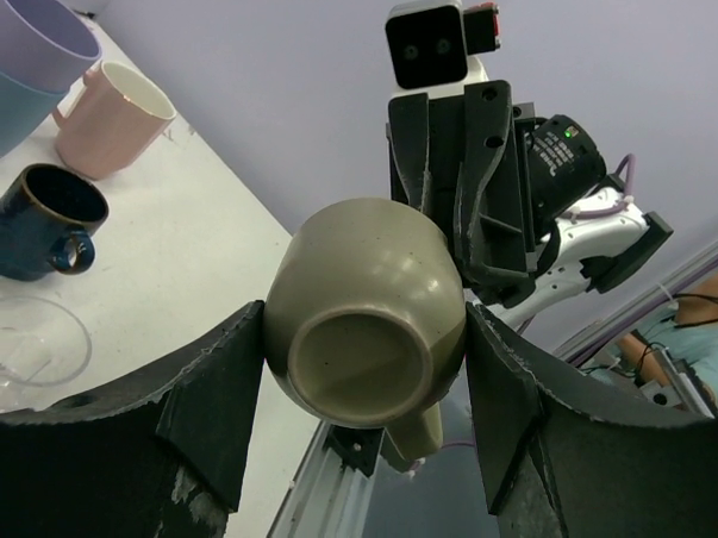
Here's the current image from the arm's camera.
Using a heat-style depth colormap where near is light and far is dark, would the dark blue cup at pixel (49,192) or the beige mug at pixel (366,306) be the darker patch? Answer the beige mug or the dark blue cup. the dark blue cup
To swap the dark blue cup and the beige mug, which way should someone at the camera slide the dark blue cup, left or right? right
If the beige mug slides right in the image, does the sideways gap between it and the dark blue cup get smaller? no
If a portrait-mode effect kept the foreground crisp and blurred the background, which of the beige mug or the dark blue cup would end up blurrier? the dark blue cup
